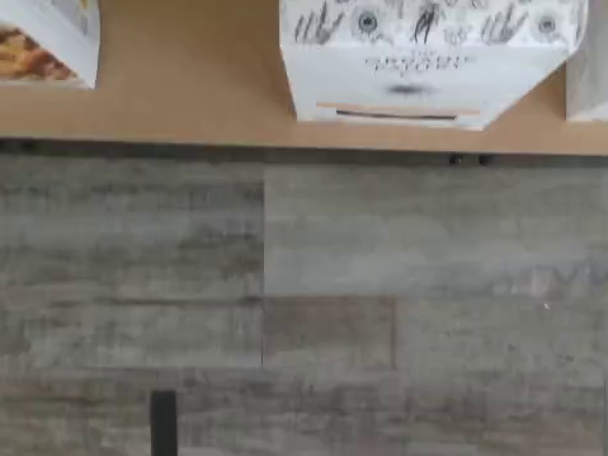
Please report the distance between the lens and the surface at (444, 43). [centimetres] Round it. It's about 31 centimetres away.
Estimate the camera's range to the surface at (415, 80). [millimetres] The surface at (415, 80) sits about 356 millimetres away.
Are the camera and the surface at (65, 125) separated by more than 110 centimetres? No
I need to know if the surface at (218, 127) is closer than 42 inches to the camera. Yes
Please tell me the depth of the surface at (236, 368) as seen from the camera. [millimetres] It's about 555 millimetres away.
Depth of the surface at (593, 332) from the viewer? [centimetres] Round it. Roughly 55 centimetres from the viewpoint.
